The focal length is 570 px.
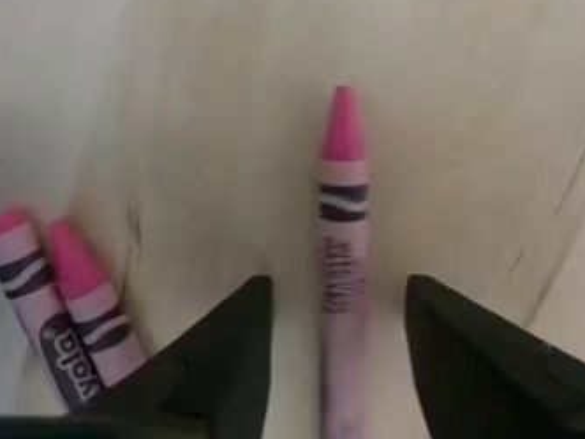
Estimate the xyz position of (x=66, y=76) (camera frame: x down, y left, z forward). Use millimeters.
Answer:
(-24, 37, 93)

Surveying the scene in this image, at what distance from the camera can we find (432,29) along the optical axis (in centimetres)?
9.4

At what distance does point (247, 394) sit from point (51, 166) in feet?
0.17

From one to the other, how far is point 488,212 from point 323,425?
0.05 metres

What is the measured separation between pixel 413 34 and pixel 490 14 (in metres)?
0.01

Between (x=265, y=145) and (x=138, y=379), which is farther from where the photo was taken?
(x=265, y=145)

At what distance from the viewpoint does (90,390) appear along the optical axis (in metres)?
0.10

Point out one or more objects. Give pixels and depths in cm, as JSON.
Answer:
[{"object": "pink crayon", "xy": [340, 274], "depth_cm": 10.0}]

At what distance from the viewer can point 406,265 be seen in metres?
0.11

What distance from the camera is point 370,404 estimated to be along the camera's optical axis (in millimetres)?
114

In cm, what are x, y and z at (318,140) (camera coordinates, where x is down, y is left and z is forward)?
(-1.4, -0.4, 9.9)

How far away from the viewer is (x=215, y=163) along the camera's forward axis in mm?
99

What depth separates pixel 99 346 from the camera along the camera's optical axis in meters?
0.10

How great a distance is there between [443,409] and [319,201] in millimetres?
39

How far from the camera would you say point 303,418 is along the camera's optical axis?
0.375 feet

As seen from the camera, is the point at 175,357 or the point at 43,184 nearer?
the point at 175,357

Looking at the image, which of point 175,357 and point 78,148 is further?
point 78,148

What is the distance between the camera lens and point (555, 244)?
0.351 ft
